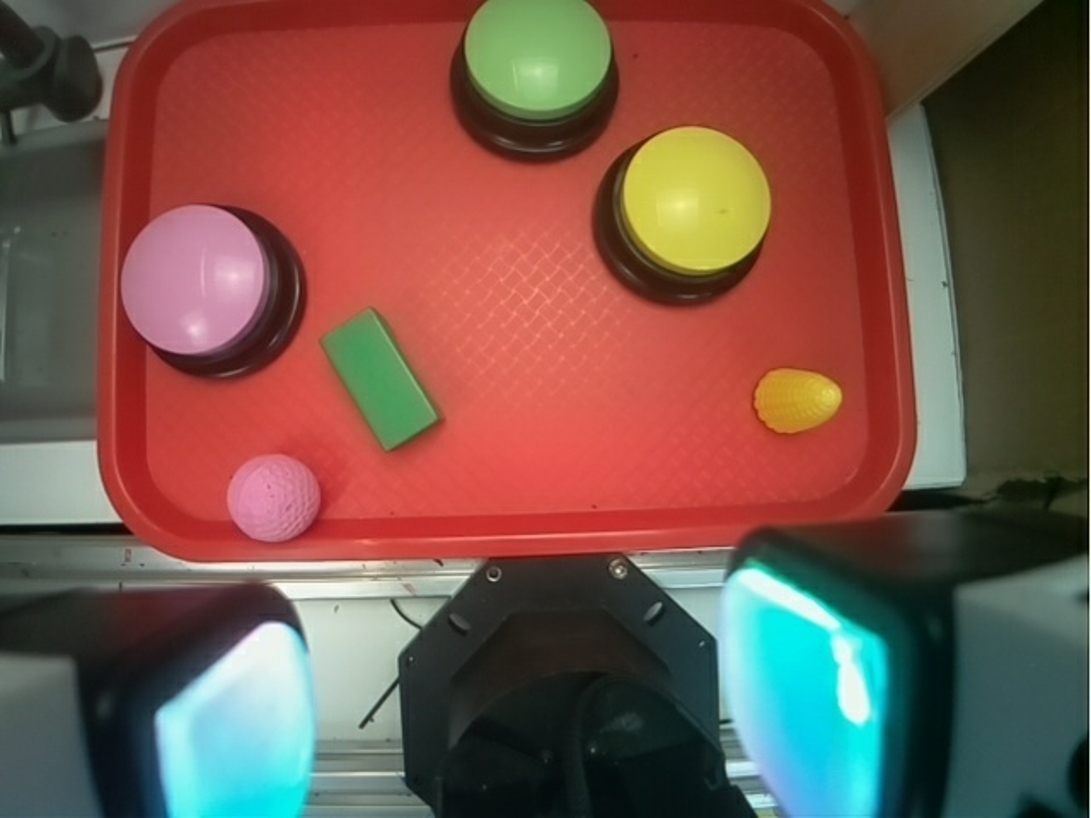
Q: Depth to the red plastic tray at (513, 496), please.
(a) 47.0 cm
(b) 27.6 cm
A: b
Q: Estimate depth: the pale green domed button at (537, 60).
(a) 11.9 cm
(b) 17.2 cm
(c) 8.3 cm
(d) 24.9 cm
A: d
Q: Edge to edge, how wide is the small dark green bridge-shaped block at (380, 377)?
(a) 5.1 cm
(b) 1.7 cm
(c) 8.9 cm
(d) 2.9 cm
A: d
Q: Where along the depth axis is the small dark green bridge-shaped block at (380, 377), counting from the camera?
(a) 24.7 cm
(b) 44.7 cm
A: a
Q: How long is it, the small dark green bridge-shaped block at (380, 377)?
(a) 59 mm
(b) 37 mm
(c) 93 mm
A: a
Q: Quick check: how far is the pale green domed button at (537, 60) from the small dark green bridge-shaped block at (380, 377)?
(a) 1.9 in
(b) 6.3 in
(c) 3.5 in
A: b
